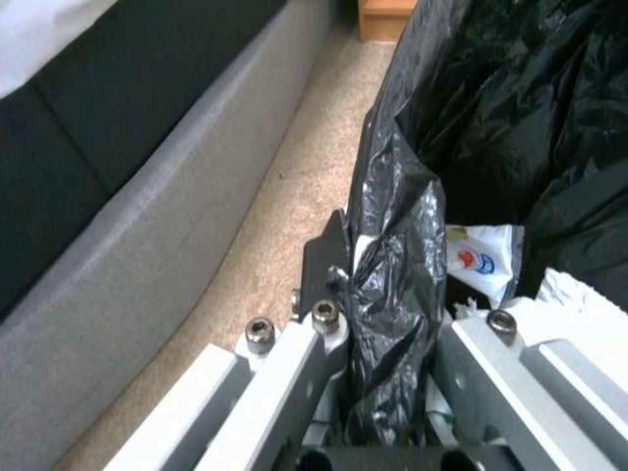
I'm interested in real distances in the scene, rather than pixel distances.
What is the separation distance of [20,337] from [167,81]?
26.1 centimetres

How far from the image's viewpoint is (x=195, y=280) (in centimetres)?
47.4

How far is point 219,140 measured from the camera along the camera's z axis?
17.99 inches

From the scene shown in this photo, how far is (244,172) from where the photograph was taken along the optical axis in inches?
20.92

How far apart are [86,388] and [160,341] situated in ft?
0.31

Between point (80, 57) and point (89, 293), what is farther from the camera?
point (89, 293)

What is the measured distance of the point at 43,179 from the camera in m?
0.30

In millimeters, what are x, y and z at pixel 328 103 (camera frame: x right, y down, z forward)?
(37, -222, 701)

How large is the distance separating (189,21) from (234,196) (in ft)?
0.66

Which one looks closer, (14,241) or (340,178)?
(14,241)

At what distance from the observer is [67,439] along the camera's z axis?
0.40 meters

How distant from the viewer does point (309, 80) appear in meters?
0.76

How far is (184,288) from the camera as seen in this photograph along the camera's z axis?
45.9 centimetres

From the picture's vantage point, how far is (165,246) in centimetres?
40.8

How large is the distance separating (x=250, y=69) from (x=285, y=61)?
0.13m

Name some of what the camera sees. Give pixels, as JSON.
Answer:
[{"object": "trash bin", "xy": [498, 110]}]

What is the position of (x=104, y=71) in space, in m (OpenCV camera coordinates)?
(-0.216, -0.128, 0.323)

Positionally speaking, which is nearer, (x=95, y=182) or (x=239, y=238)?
(x=95, y=182)
